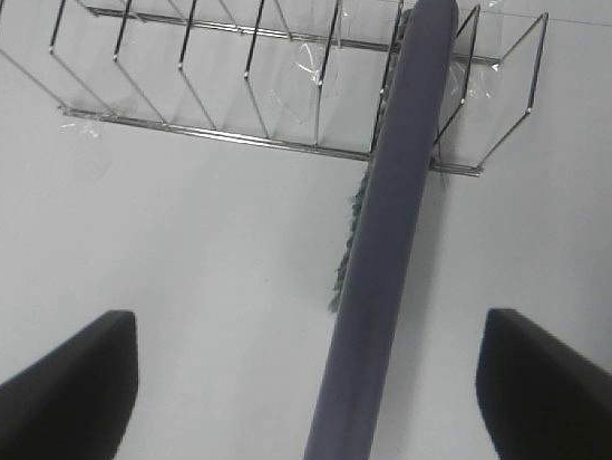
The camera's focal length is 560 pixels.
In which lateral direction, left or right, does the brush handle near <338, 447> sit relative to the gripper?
Right.
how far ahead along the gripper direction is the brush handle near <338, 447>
0.090 m.
